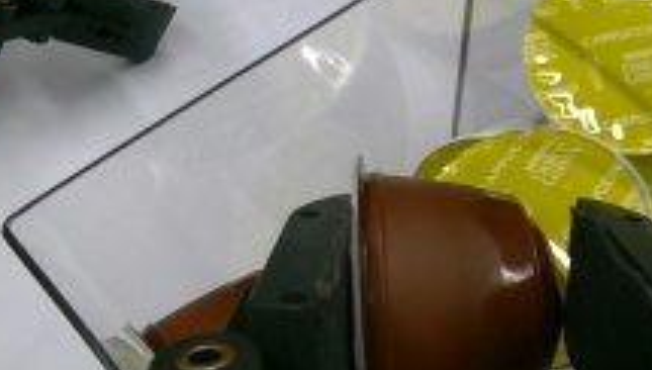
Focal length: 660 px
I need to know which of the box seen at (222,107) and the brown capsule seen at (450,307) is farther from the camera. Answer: The box.
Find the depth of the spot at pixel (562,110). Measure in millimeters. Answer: Roughly 158 mm.
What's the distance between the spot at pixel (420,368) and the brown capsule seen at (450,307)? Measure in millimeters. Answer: Roughly 9 mm.
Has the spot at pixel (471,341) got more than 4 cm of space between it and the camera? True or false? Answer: True.
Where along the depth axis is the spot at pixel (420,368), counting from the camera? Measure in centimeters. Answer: Roughly 8.7 cm.
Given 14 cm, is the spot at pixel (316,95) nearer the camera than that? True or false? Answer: False.
